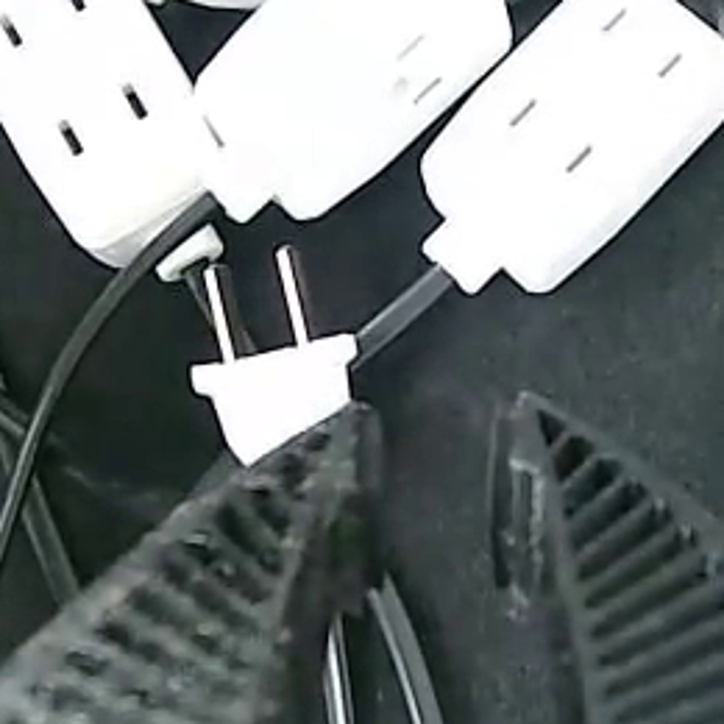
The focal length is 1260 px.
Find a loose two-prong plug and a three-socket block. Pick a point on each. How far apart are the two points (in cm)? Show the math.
Loose two-prong plug: pixel (271, 368), depth ~ 19.2 cm
Three-socket block: pixel (87, 90), depth ~ 20.7 cm
Offset across the image ~ 5.5 cm
Depth offset = 20.7 - 19.2 = 1.5 cm
Straight-line distance = sqrt(offset across the image**2 + depth offset**2) = sqrt(5.5**2 + 1.5**2) = 5.7 cm
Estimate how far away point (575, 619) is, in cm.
10.2
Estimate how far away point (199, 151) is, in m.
0.204
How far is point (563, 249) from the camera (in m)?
0.196
